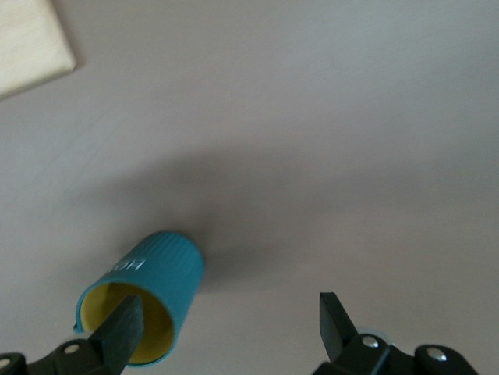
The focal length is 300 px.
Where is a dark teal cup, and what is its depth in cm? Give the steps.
Location: (161, 271)
Edge pixels: (109, 270), (184, 317)
Apparent span = √((184 − 109)² + (317 − 270)²) = 89 px
Real span ≈ 6.7 cm
Distance from the camera = focal length × real span ÷ apparent span = 300 × 6.7 ÷ 89 = 22.6 cm
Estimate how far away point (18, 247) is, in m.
0.315
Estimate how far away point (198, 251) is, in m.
0.300
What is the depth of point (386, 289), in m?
0.298
